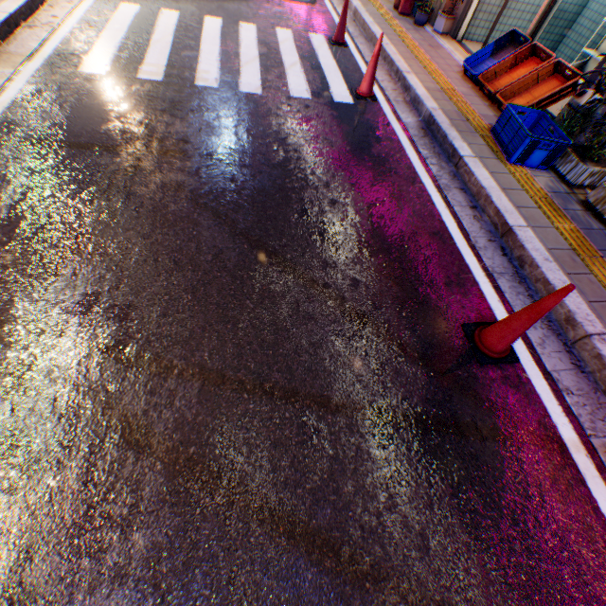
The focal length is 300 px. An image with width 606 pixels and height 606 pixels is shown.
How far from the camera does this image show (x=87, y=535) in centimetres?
160

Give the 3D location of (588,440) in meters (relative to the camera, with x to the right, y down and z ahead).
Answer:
(2.21, 1.07, 2.35)

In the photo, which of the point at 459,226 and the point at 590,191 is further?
the point at 590,191

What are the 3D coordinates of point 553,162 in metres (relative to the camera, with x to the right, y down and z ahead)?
(3.48, -1.95, 4.21)

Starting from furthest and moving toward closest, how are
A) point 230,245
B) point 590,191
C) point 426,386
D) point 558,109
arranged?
point 558,109 > point 590,191 > point 230,245 > point 426,386

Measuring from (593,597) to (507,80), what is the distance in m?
7.11

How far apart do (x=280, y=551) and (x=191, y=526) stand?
0.51 metres

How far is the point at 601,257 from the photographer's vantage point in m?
3.37

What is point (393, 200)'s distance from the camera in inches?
146

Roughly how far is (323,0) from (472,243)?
30.5 feet

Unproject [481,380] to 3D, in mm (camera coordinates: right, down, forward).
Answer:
(1472, 636, 2498)

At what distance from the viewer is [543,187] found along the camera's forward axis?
4.05 m

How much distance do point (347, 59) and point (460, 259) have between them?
5.40m

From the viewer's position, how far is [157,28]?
5.50 m

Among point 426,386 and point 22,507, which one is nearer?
point 22,507

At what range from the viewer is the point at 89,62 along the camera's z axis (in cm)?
443

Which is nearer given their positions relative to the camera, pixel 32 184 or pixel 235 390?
pixel 235 390

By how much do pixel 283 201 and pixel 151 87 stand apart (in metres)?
2.88

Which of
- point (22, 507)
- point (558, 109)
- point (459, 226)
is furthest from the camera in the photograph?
point (558, 109)

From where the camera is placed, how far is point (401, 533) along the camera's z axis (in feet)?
5.98

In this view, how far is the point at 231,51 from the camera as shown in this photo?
5457 mm

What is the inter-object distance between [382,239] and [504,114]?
3.19 m

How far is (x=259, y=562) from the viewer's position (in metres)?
1.65
